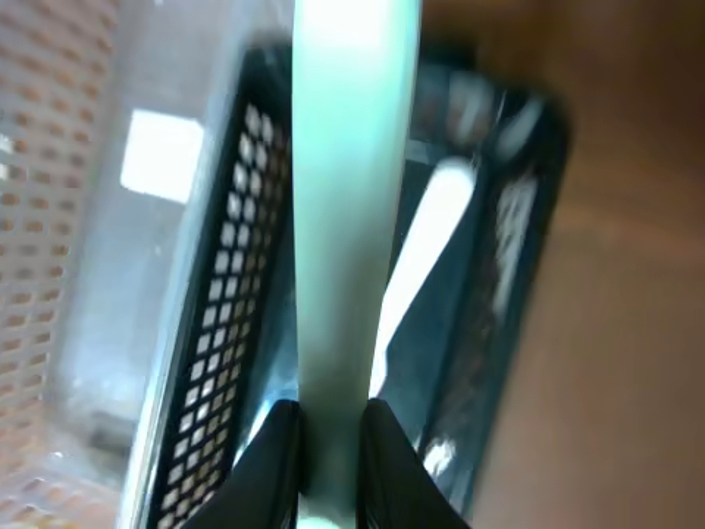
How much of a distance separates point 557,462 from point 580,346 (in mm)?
62

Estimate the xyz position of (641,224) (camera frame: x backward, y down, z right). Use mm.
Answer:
(-243, -20, 143)

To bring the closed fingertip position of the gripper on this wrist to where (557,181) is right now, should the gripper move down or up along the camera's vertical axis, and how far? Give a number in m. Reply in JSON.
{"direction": "up", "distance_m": 0.063}

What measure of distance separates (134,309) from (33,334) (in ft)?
0.183

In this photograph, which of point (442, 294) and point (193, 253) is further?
point (442, 294)

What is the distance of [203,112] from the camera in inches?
10.56

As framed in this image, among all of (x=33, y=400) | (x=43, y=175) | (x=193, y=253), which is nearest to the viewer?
(x=193, y=253)

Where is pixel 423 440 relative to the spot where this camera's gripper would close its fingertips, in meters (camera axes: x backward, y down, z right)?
(-0.163, 0.060, 0.043)

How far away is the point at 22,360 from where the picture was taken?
0.257 m

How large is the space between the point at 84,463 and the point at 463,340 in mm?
244

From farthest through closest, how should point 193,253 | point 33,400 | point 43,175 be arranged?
point 33,400
point 43,175
point 193,253

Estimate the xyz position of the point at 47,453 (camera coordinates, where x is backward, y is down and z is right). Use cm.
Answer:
(-29.2, 12.0, -19.4)

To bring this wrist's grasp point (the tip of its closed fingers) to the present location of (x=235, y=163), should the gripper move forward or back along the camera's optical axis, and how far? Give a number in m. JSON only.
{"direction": "forward", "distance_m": 0.094}

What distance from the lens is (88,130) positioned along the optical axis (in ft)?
0.853

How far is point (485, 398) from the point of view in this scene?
0.175 m

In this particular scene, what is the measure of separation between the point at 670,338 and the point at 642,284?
30mm

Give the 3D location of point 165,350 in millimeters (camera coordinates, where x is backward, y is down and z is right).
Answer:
(-184, 34, -74)

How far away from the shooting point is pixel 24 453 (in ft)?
0.909

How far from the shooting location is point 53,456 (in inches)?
11.48

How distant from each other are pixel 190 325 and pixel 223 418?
0.086 m

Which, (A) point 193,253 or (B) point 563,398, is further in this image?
(B) point 563,398

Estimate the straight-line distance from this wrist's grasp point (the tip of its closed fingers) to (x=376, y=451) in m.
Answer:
0.019

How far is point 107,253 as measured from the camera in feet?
0.919

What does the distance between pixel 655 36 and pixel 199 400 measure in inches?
10.99

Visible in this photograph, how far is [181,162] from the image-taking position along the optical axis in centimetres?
27.1

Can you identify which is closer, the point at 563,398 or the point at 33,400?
the point at 563,398

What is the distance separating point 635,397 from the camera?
0.247m
